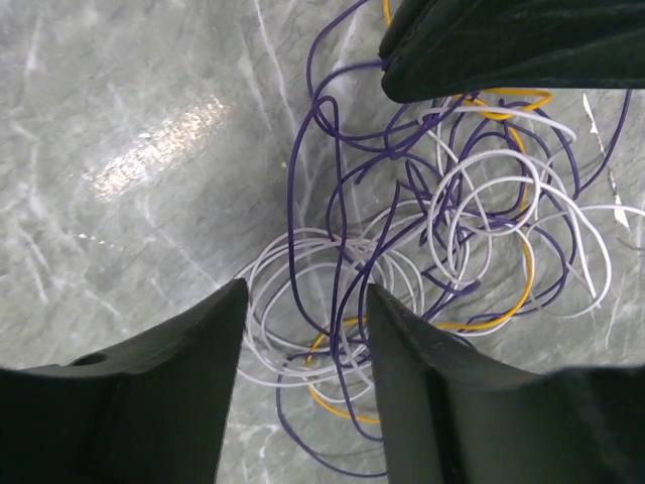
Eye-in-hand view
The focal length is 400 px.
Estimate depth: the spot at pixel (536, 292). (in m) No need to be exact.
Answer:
0.24 m
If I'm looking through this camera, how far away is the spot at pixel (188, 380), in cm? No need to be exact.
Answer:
9 cm
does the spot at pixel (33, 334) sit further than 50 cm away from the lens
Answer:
No
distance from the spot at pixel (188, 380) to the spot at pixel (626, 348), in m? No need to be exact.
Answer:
0.30 m
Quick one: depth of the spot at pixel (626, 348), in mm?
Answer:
262 mm
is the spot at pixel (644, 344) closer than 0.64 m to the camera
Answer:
Yes
